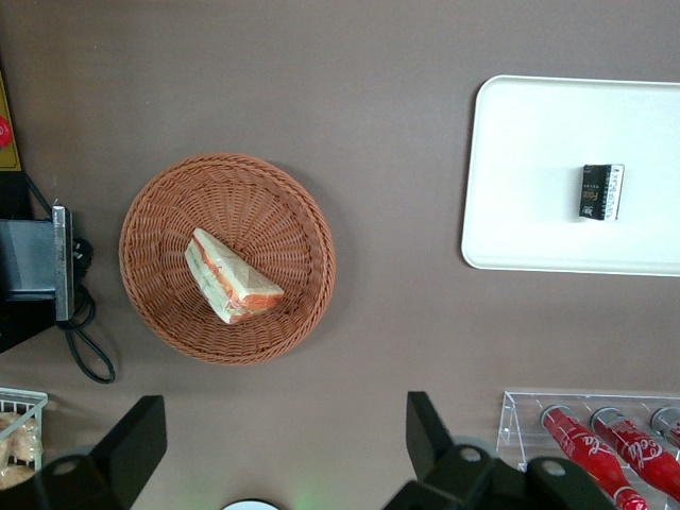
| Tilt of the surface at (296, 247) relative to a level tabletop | 2 degrees |
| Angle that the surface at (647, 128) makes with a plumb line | 90 degrees |
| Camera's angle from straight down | 12 degrees |
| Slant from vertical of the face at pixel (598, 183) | 3 degrees |
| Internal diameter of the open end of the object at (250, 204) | 275 millimetres |
